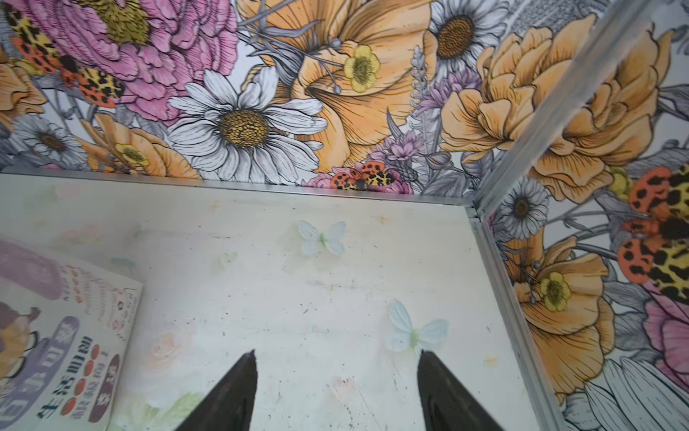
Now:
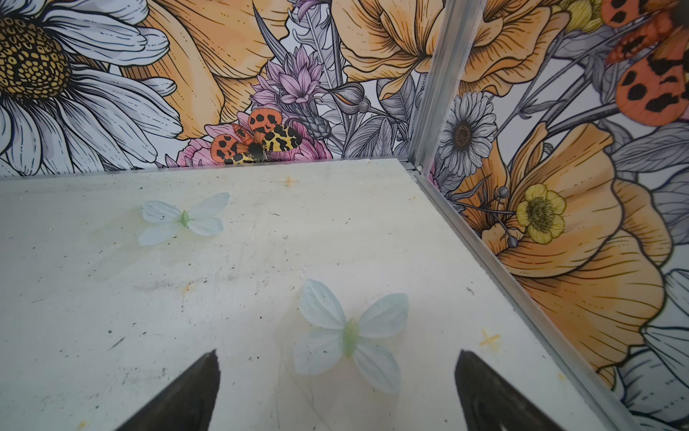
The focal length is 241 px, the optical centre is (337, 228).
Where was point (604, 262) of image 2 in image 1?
[579, 338]
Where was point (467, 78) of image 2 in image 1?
[537, 168]
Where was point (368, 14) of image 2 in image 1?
[468, 114]
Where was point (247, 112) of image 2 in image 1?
[362, 162]
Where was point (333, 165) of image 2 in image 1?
[414, 207]
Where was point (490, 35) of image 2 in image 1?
[563, 149]
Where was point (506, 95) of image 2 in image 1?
[559, 201]
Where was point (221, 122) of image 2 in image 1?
[343, 166]
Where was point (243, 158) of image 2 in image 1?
[350, 186]
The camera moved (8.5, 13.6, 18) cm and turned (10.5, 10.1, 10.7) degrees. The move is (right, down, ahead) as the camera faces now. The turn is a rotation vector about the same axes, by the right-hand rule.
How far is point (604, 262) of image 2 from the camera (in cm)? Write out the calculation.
Match in image 1: (579, 338)
Lens distortion: small, but non-square pixels can throw off triangulation
Estimated depth ≈ 23.2 cm
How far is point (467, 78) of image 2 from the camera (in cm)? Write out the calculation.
Match in image 1: (537, 168)
Lens distortion: small, but non-square pixels can throw off triangulation
Estimated depth ≈ 36.9 cm
